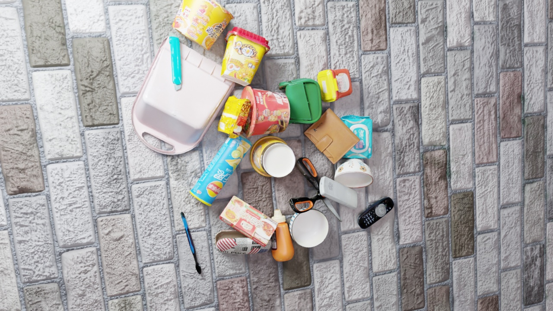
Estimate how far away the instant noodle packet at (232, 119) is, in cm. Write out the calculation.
Endpoints: (245, 98), (232, 137)
Actual size ≈ 11.1 cm
Size in the image = √((245 − 232)² + (137 − 98)²) = 41 px
Focal length ≈ 400 px
Depth = focal length × actual size ÷ size in the image = 400 × 11.1 ÷ 41 = 108.3 cm
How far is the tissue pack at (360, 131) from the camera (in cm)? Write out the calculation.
Endpoints: (356, 115), (356, 158)
Actual size ≈ 12.9 cm
Size in the image = 158 − 115 = 43 px
Depth = focal length × actual size ÷ size in the image = 400 × 12.9 ÷ 43 = 120.0 cm
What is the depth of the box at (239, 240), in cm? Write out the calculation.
Endpoints: (215, 240), (271, 243)
Actual size ≈ 15.9 cm
Size in the image = √((271 − 215)² + (243 − 240)²) = 56 px
Depth = focal length × actual size ÷ size in the image = 400 × 15.9 ÷ 56 = 113.6 cm
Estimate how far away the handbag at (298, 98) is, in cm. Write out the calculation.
Endpoints: (300, 78), (300, 123)
Actual size ≈ 13.0 cm
Size in the image = 123 − 78 = 45 px
Depth = focal length × actual size ÷ size in the image = 400 × 13.0 ÷ 45 = 115.6 cm
